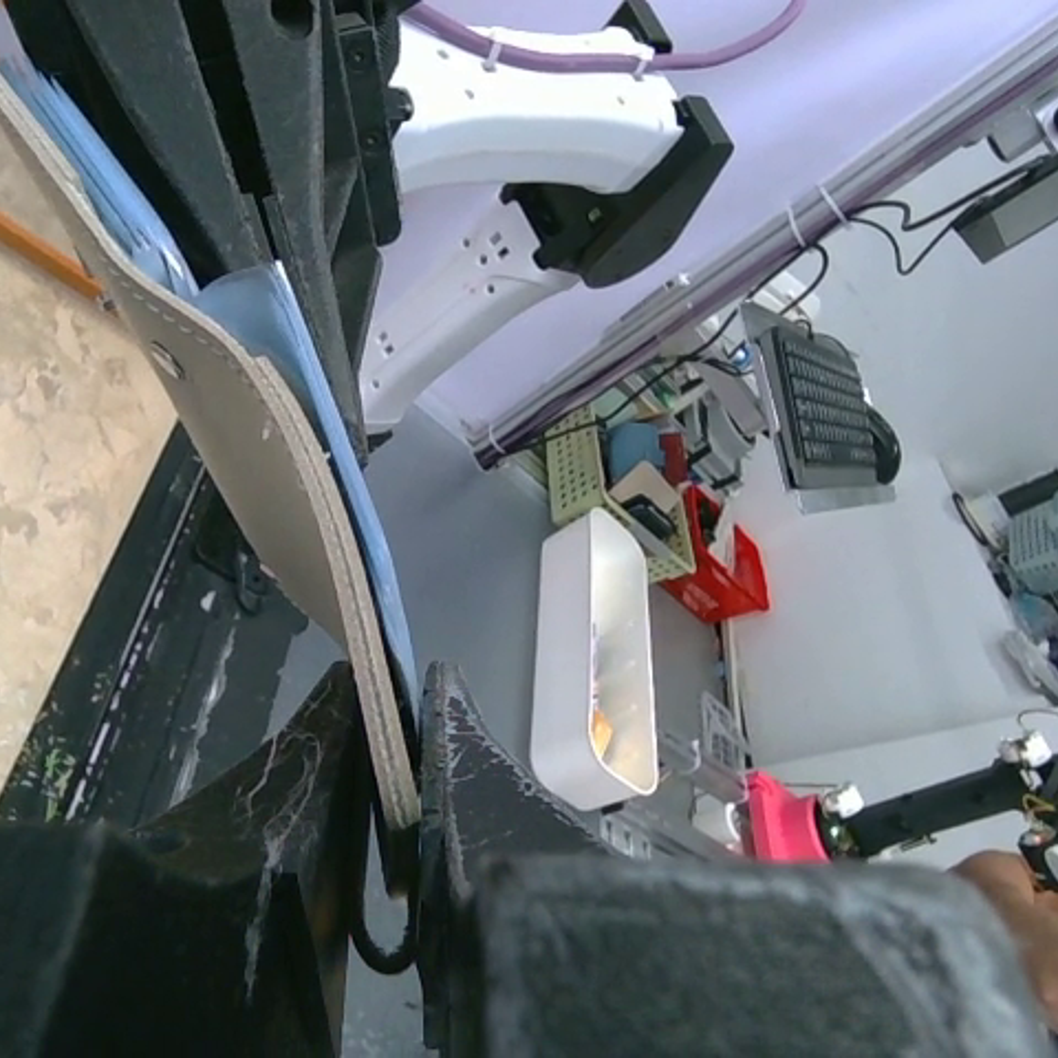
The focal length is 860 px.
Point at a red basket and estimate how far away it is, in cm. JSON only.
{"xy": [717, 594], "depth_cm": 328.8}
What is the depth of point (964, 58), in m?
0.71
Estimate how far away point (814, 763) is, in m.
2.81
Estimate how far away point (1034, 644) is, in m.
2.55
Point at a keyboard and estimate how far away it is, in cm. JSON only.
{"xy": [816, 384], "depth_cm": 82.4}
